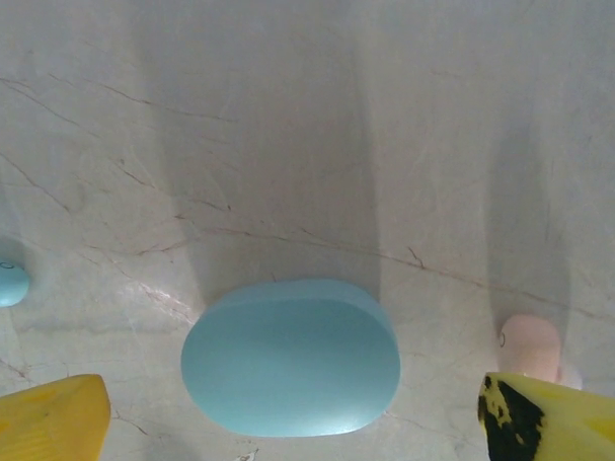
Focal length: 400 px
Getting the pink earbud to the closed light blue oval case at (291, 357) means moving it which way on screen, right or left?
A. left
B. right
A.
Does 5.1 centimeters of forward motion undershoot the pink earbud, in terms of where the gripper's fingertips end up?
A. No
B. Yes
A.
